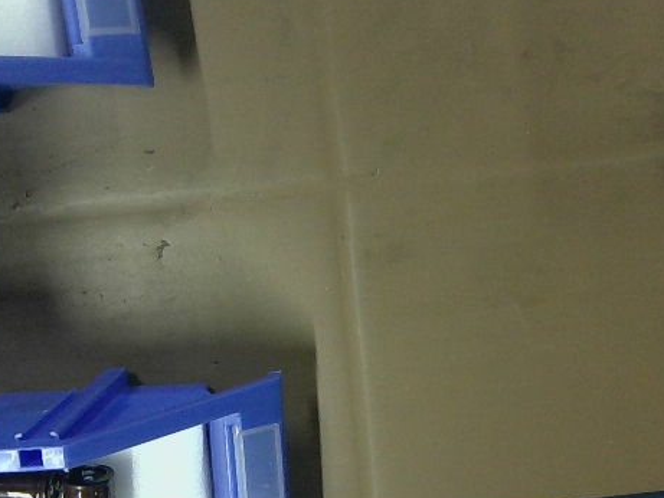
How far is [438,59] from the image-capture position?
41.6 cm

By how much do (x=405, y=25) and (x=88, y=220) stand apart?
9.09 inches

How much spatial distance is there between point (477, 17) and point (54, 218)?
0.29 m

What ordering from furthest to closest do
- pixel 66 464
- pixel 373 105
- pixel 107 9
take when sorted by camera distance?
pixel 373 105 → pixel 107 9 → pixel 66 464

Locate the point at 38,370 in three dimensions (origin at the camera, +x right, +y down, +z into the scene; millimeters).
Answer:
(-191, 79, 430)

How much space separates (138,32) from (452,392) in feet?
0.95

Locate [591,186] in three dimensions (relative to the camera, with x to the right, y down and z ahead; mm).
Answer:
(165, -40, 427)

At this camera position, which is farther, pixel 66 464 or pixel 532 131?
pixel 532 131

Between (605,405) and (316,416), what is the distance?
7.67 inches

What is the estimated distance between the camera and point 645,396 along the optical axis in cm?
44.3

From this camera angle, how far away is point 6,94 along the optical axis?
16.21 inches

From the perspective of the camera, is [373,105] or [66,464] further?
[373,105]

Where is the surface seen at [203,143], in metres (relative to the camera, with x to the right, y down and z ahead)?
(-0.080, -0.066, 0.417)

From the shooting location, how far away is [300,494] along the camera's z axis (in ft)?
1.46

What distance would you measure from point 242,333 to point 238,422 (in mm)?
77

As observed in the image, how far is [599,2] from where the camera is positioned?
41.5 cm

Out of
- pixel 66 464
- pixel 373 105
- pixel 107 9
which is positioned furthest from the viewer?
pixel 373 105

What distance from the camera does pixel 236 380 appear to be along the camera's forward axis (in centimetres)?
43.4

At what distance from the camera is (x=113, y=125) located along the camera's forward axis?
0.41 m

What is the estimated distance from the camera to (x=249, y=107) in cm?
41.6

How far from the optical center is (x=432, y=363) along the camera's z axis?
437 millimetres

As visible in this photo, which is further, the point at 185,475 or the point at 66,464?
the point at 185,475
